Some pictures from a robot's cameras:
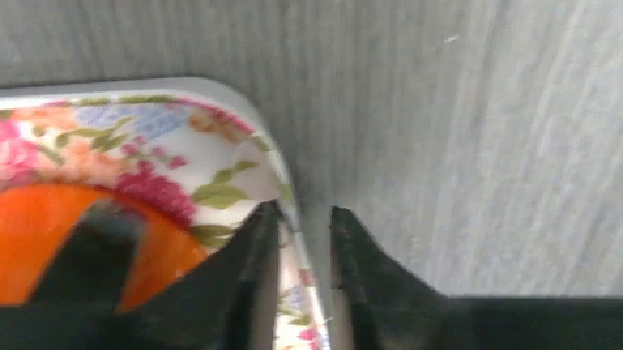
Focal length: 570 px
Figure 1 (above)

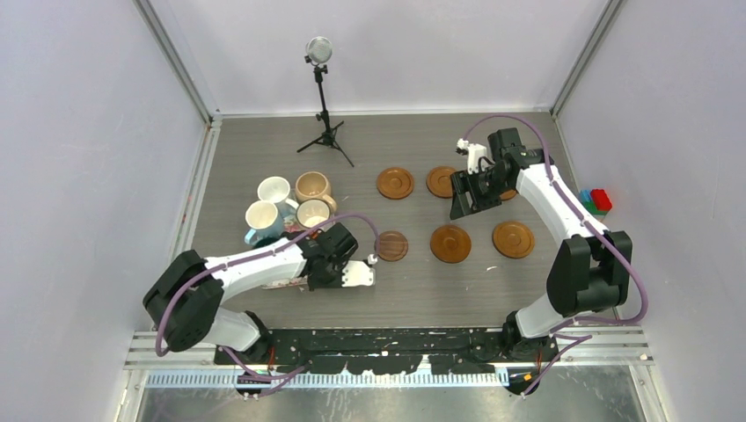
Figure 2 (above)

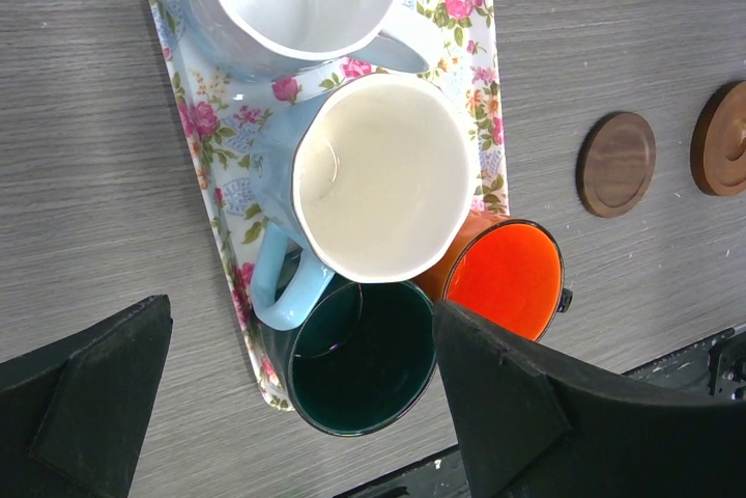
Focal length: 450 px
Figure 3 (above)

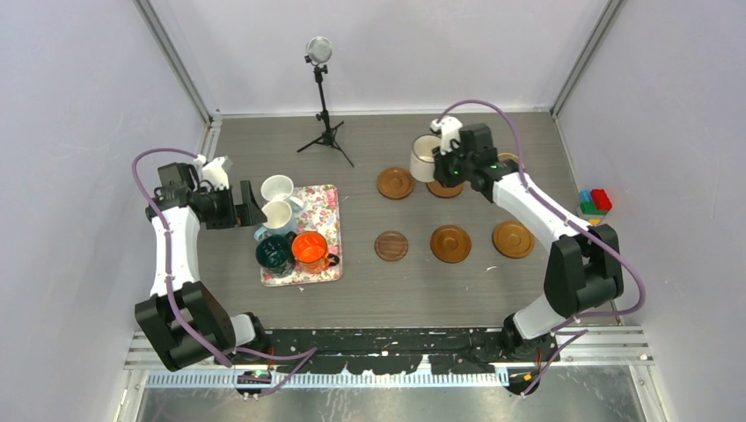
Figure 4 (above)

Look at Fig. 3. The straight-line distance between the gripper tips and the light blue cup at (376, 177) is 11.0 centimeters.
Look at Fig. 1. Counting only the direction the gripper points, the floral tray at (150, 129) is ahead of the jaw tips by 1.4 centimeters.
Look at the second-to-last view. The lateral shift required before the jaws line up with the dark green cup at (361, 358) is 3.7 centimeters right.
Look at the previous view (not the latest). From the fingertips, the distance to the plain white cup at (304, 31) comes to 18.6 centimeters.
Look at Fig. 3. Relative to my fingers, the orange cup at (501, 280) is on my right.
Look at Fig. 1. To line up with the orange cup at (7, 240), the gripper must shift left.
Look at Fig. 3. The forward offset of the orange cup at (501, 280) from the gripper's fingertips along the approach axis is 8.8 centimeters.
